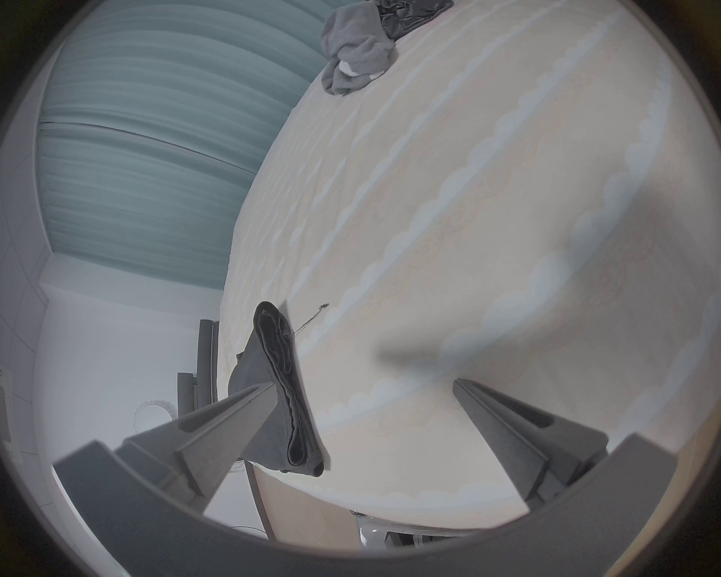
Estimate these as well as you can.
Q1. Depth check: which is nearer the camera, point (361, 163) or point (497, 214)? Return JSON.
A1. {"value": "point (497, 214)"}

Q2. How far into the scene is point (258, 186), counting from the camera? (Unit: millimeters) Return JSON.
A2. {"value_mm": 774}

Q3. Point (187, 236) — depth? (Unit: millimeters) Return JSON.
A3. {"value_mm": 1455}

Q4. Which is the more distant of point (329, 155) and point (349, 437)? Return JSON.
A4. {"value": "point (329, 155)"}

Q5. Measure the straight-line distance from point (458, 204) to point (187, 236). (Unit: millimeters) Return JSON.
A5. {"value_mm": 2237}

